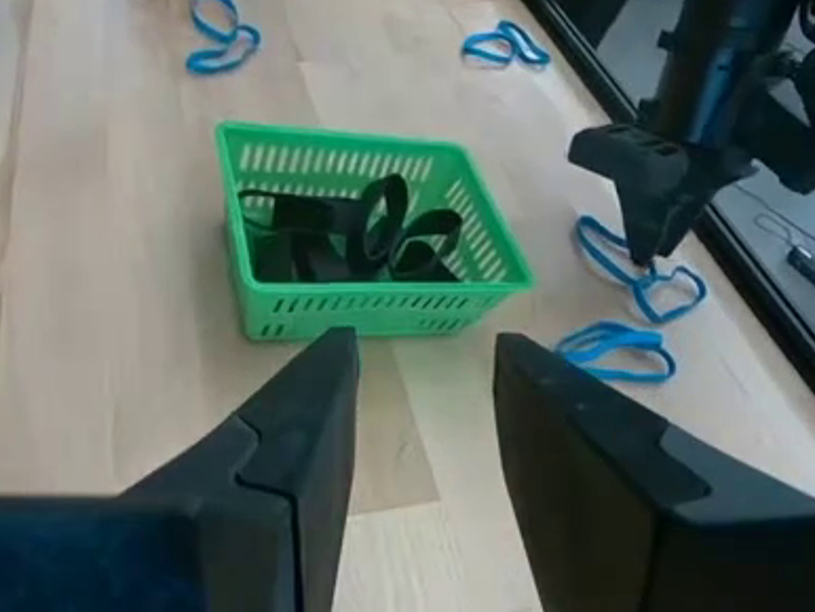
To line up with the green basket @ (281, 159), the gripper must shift left.
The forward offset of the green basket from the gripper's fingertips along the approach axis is 27 centimetres.
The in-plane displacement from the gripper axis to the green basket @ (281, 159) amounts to 6 centimetres to the left and 4 centimetres down.
